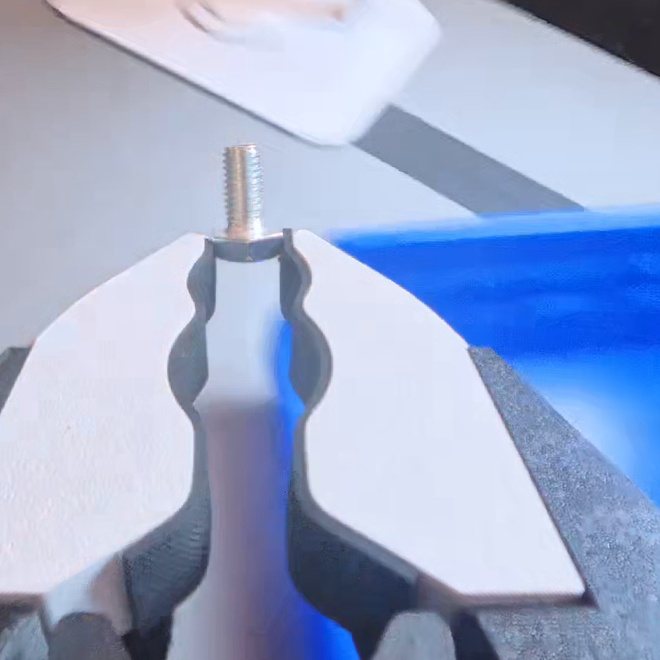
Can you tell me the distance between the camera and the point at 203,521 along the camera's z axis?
0.243 ft

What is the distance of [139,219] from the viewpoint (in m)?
0.323

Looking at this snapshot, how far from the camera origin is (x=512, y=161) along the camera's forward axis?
396 mm

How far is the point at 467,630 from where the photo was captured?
67 mm

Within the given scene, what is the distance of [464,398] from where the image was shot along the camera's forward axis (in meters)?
0.090

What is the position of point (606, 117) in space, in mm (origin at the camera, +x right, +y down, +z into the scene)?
(175, -140, 432)

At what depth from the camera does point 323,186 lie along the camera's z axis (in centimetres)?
35.8

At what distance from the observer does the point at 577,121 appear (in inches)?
16.73

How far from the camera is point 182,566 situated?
0.073 metres

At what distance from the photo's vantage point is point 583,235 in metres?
0.244
